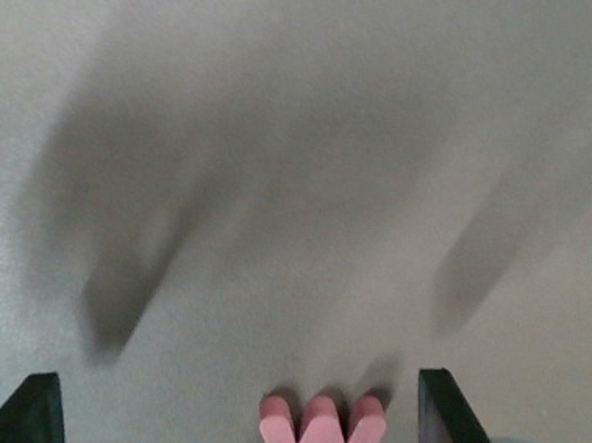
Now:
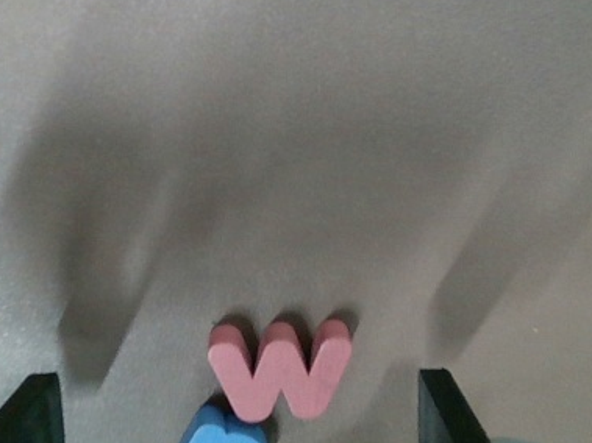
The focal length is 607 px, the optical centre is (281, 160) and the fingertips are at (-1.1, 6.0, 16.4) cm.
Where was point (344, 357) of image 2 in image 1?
[378, 433]
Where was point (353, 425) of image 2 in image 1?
out of view
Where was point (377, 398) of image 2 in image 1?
out of view
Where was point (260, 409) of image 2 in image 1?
out of view
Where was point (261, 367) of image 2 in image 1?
[305, 438]
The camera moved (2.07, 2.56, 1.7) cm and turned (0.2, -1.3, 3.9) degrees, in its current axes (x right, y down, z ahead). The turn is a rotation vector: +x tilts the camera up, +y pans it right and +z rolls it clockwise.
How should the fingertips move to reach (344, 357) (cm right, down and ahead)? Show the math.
Same point in image 1: (378, 433)
Lens distortion: small
With the camera's turn undone = (378, 433) rotated by (-0.2, 1.3, -3.9) degrees = (411, 429)
Disparity in y = 429 - 357 = 72 px
Pixels from centre = 429 - 160 = 269 px
Depth = (focal length * move down - pixels from centre * move ahead) / disparity = (607 * 2.56 - 269 * 1.7) / 72 = (1553.92 - 457.3) / 72 = 1096.62 / 72 = 15.2 cm
Right of the camera = (x - centre x) * depth / focal length = (344 - 281) * 15.2 / 607 = 1.6 cm
Down from the camera = (y - centre y) * depth / focal length = (357 - 160) * 15.2 / 607 = 4.9 cm
Offset = (right, down, depth) - fingertips = (1.6, 4.9, 15.2) - (-1.1, 6.0, 16.4) = (2.7, -1.1, -1.2) cm
Would closing now pinch that exact spot? maybe
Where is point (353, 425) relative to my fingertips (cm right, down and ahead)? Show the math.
Same point in image 1: out of view, so can't triangulate
Estimated depth: about 16.6 cm
Right of the camera = (x - centre x) * depth / focal length = (353 - 281) * 16.6 / 607 = 2.0 cm
Down from the camera = (y - centre y) * depth / focal length = (425 - 160) * 16.6 / 607 = 7.2 cm
Offset = (right, down, depth) - fingertips = (2.0, 7.2, 16.6) - (-1.1, 6.0, 16.4) = (3.1, 1.2, 0.2) cm
Would closing now pinch that exact spot? maybe
